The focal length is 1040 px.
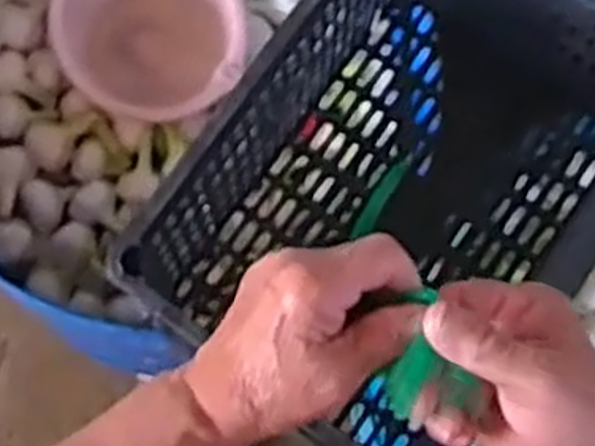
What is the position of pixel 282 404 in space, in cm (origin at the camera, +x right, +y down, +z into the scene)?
(-0.6, 7.6, 43.4)

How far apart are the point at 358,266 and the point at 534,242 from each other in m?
0.582

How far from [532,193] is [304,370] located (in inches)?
24.87

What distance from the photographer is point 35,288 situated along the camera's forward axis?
120.2cm

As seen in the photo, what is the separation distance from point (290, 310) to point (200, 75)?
0.865m

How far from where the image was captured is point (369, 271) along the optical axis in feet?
1.466

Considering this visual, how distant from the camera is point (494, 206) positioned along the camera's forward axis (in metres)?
1.011

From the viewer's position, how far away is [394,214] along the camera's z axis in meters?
1.005

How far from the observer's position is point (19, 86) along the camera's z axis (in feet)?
4.127

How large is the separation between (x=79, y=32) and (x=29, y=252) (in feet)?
0.887

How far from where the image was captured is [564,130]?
3.385ft

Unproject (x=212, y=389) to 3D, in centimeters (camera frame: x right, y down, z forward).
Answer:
(-3.6, 7.2, 44.2)

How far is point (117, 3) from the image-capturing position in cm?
125.6

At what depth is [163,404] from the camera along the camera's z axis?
44.2 cm

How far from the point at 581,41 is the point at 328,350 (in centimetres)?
60.0

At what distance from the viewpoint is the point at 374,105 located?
40.46 inches

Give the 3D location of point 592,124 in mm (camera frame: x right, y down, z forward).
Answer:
(290, -97, 1037)

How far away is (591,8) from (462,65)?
0.170 m
